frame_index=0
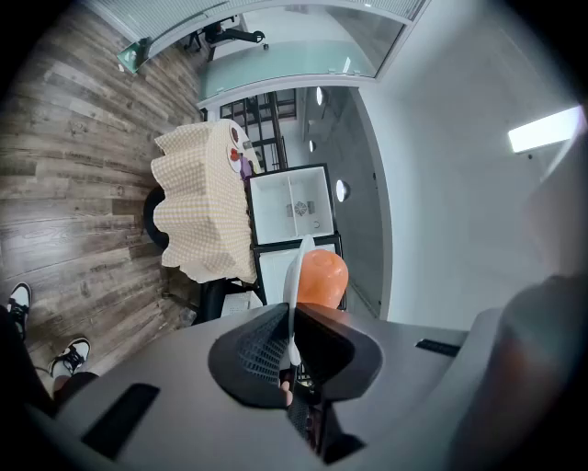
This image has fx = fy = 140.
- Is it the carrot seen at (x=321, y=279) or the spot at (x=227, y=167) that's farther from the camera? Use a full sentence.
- Given the carrot seen at (x=321, y=279) and the spot at (x=227, y=167), the farther one from the lens is the spot at (x=227, y=167).
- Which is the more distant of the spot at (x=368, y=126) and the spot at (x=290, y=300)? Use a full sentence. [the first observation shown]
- From the camera's viewpoint, the farther of the spot at (x=368, y=126) and the spot at (x=290, y=300) is the spot at (x=368, y=126).
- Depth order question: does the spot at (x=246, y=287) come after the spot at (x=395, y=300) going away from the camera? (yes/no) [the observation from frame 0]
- No
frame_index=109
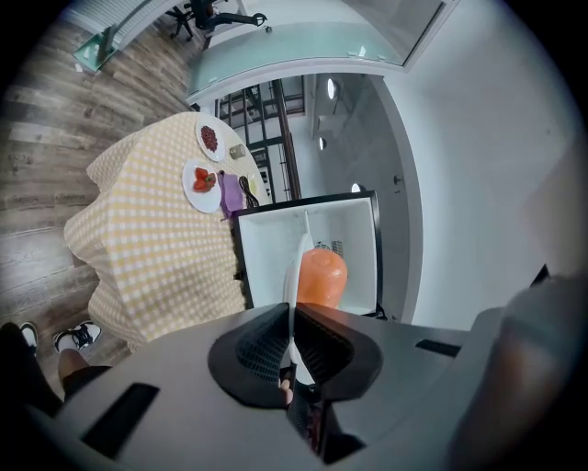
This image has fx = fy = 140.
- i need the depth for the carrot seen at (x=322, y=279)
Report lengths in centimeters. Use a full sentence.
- In camera coordinates, the carrot seen at (x=322, y=279) has a depth of 11.6 centimetres.
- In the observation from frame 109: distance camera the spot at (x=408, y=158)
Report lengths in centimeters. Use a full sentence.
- The z-distance from the camera to the spot at (x=408, y=158) is 99.1 centimetres.
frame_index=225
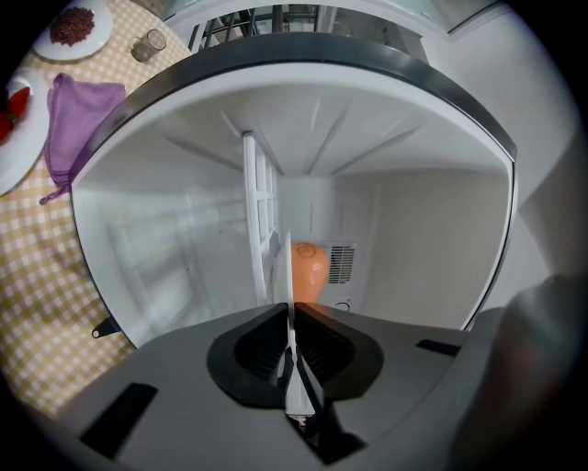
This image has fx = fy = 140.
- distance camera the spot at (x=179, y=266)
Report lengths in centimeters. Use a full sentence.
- The image puts the spot at (x=179, y=266) at a depth of 20.6 centimetres.
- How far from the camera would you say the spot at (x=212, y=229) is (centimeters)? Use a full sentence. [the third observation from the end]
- The spot at (x=212, y=229) sits 41.7 centimetres from the camera.
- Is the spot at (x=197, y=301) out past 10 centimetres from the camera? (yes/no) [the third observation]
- Yes
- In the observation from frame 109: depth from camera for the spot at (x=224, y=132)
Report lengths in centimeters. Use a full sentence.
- The range from the camera to the spot at (x=224, y=132) is 40.2 centimetres.
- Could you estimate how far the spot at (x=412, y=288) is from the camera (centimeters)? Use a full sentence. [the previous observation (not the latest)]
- The estimated depth of the spot at (x=412, y=288) from the camera is 113.3 centimetres.
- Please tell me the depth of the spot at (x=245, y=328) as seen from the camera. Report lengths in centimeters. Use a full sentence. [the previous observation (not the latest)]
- By my estimate, the spot at (x=245, y=328) is 6.5 centimetres from the camera.
